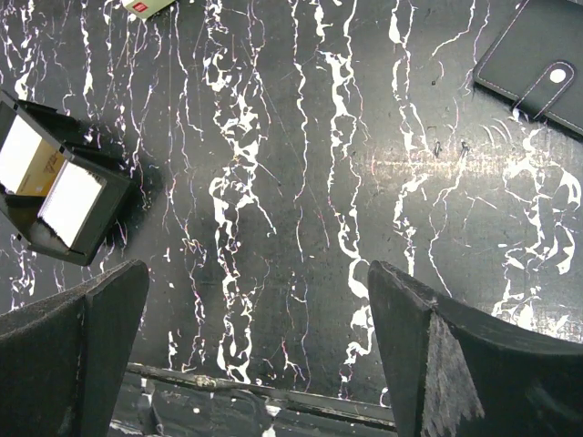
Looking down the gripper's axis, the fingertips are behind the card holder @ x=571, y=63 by 18.6 centimetres.
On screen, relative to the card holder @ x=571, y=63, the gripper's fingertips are lower.
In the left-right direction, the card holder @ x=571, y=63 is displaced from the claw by 22.6 centimetres to the right.
